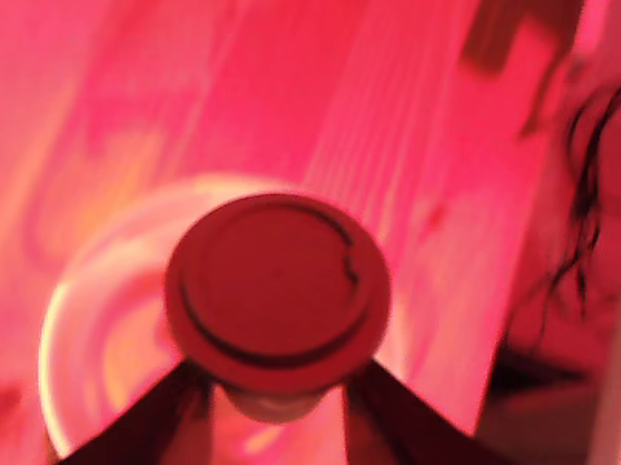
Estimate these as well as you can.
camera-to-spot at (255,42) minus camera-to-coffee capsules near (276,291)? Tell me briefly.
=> Something like 17.5cm.
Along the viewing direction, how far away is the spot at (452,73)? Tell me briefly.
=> Estimated at 28.8cm.
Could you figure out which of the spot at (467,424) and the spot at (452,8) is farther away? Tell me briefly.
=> Looks like the spot at (452,8).
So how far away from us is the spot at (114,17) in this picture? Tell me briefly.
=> It's 25.9cm away.
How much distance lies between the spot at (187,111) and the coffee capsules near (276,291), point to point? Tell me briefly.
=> About 17.5cm.
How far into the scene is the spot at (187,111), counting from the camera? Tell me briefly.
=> Close to 25.7cm.
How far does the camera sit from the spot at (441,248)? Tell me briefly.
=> Roughly 26.6cm from the viewpoint.
